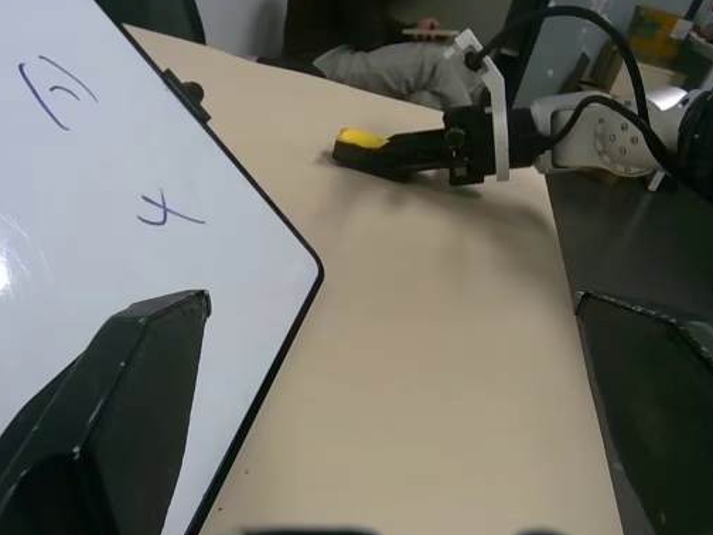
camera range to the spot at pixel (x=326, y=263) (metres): 0.339
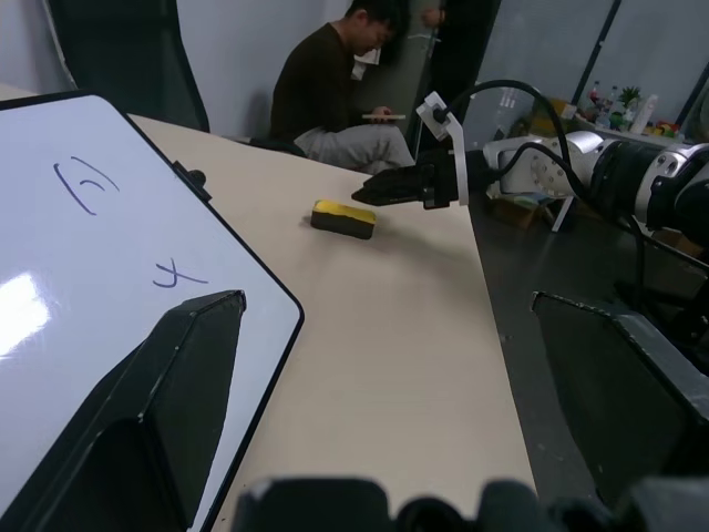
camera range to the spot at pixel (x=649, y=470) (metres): 0.066
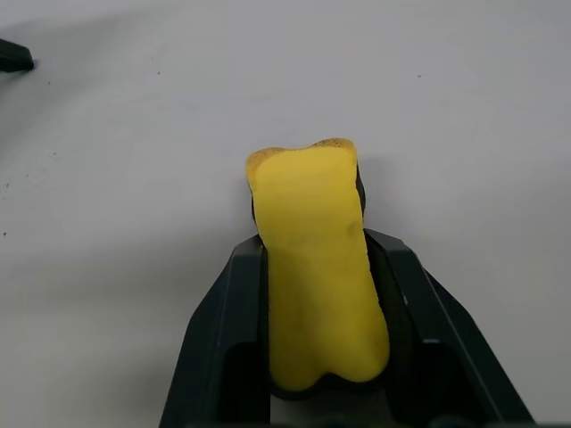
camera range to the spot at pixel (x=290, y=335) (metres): 0.079
